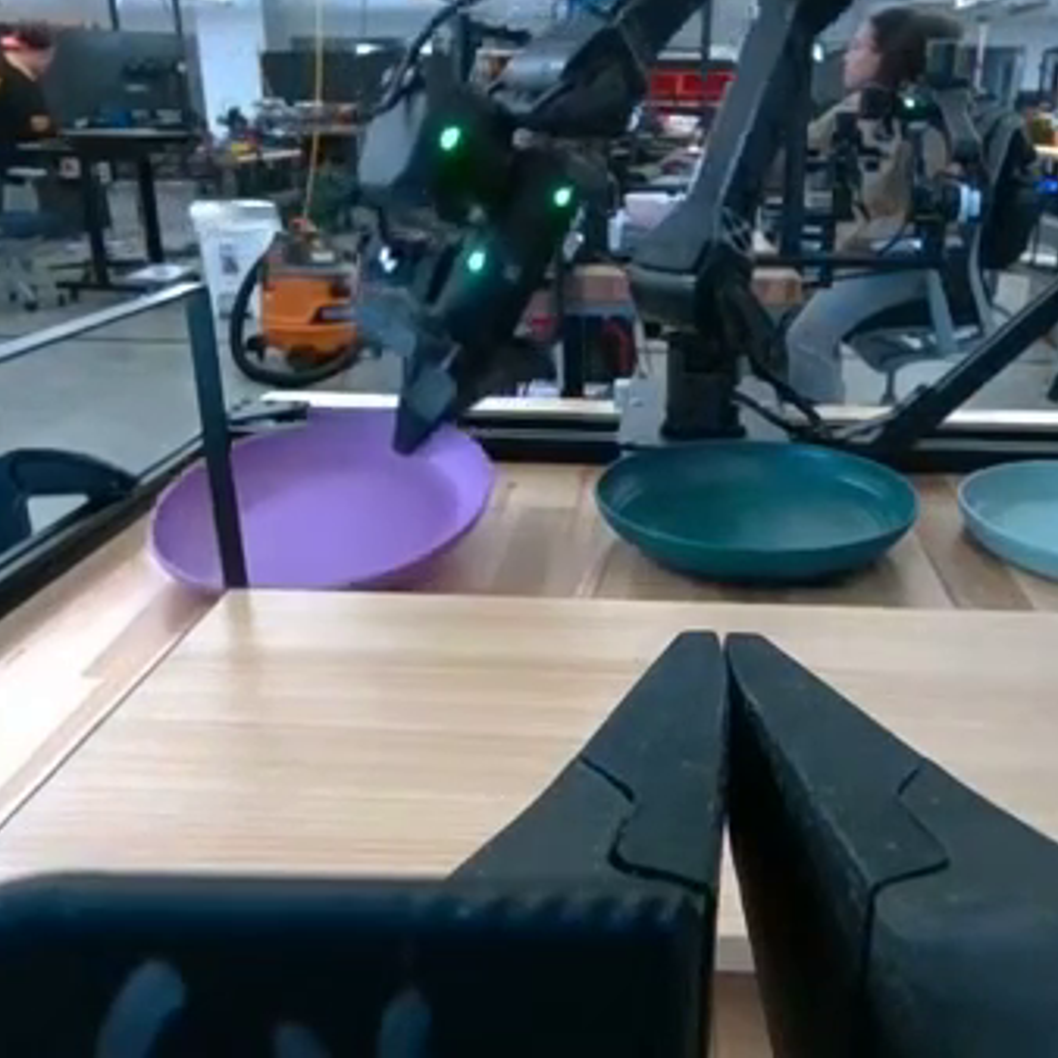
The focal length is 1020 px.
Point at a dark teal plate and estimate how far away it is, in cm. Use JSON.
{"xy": [746, 511], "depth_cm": 67.1}
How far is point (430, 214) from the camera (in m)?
0.580
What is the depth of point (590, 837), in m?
0.063
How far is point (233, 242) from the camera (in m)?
4.676
